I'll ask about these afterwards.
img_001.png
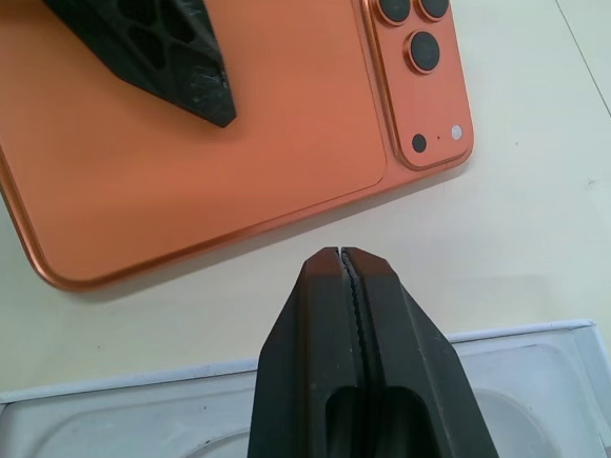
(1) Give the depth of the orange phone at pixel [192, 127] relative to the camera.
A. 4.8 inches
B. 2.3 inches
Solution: A. 4.8 inches
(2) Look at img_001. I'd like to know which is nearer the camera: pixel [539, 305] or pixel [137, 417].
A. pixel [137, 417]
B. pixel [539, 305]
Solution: A. pixel [137, 417]
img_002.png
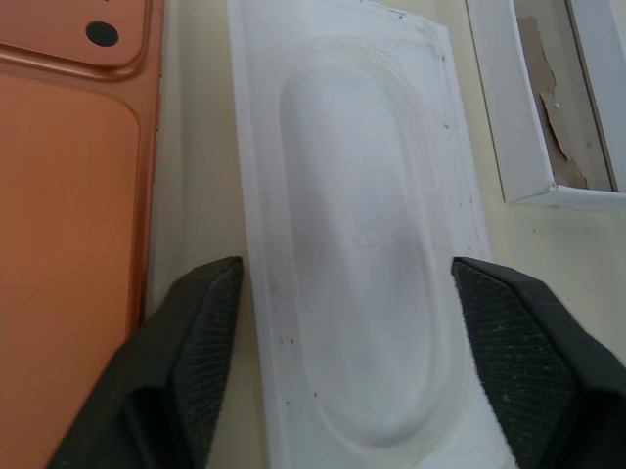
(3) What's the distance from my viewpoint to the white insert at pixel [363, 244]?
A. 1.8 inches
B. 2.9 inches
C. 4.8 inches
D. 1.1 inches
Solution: C. 4.8 inches
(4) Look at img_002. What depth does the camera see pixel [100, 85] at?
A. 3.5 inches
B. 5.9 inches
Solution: A. 3.5 inches
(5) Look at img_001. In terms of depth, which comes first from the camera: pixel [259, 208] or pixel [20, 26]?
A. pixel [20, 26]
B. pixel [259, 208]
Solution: A. pixel [20, 26]
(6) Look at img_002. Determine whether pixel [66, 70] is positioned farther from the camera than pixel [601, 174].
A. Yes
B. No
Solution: B. No
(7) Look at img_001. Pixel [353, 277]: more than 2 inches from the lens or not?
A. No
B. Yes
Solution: B. Yes
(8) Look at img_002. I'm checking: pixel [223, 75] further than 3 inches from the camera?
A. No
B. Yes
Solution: B. Yes
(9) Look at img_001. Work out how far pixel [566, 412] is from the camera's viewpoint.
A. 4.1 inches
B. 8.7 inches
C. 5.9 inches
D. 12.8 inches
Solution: C. 5.9 inches
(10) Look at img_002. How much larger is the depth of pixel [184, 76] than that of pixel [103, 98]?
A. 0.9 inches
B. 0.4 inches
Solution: A. 0.9 inches
